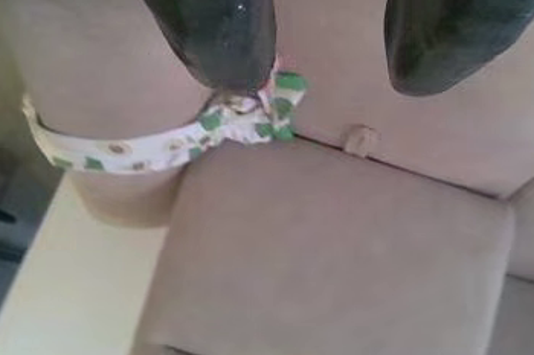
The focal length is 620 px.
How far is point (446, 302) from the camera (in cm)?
103.0
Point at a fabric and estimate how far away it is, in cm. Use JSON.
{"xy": [324, 271], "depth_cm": 102.5}
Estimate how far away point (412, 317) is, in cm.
102.3
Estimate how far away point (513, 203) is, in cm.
112.0
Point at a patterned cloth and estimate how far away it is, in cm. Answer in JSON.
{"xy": [246, 119], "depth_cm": 99.0}
